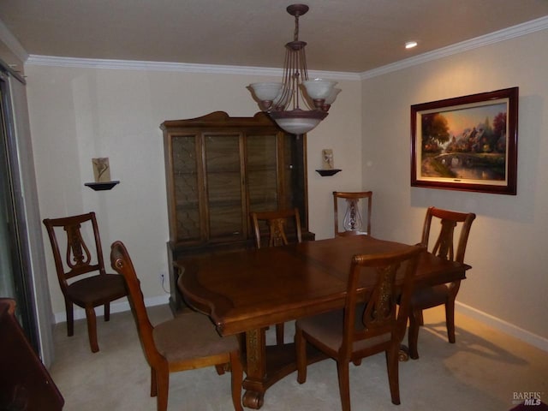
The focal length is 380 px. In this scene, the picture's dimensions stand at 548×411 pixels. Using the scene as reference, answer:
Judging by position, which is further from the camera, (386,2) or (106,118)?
(106,118)

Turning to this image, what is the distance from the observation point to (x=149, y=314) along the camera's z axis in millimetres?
3641

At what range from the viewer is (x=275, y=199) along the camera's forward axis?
3.91 m

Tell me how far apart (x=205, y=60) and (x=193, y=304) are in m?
2.38

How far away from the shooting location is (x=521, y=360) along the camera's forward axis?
263 centimetres

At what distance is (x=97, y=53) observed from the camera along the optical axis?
3.17 metres

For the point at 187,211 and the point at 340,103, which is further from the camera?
the point at 340,103

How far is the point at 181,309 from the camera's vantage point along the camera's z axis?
3545 millimetres

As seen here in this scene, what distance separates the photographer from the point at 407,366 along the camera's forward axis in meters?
2.62

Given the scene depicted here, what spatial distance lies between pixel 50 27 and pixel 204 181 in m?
1.62

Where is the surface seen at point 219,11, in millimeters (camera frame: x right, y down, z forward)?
(-325, -1161, 2301)

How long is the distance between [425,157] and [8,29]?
11.3ft

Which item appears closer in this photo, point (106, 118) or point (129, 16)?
point (129, 16)

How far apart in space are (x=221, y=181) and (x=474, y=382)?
2.56 meters

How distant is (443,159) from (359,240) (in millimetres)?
1135

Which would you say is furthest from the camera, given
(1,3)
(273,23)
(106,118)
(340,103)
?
(340,103)

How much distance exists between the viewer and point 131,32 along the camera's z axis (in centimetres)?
267

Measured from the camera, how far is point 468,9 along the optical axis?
241cm

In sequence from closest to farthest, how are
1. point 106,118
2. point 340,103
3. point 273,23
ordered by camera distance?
point 273,23
point 106,118
point 340,103

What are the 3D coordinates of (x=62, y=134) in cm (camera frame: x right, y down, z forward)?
(-185, -62, 336)

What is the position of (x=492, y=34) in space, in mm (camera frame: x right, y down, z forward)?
(1660, -1296, 2916)

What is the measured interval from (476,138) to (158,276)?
3.15 meters

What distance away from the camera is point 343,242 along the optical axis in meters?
3.04
